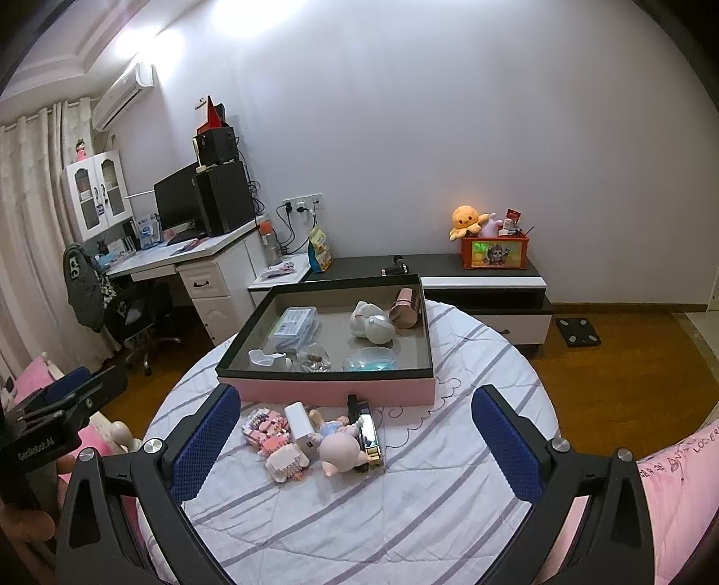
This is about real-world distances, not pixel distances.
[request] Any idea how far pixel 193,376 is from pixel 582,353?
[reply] 165.5 cm.
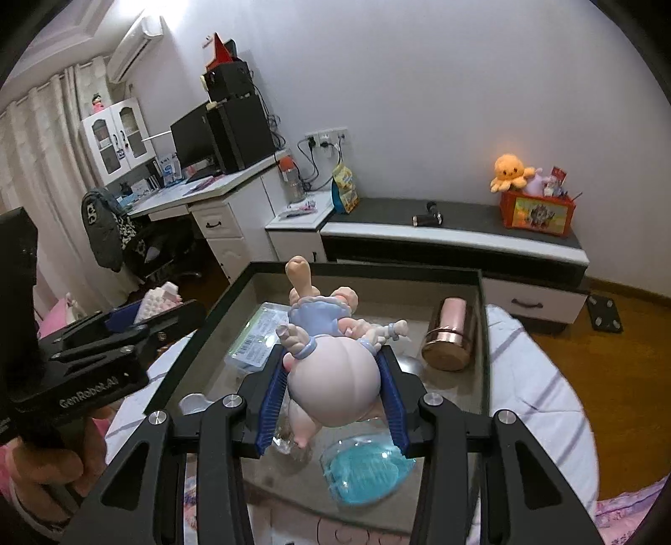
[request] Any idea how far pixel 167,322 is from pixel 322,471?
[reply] 16.0 cm.
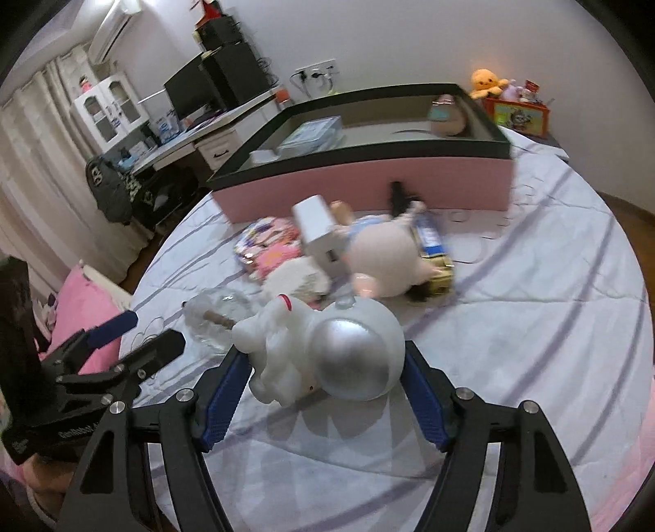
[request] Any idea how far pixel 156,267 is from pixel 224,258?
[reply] 12.4 cm.
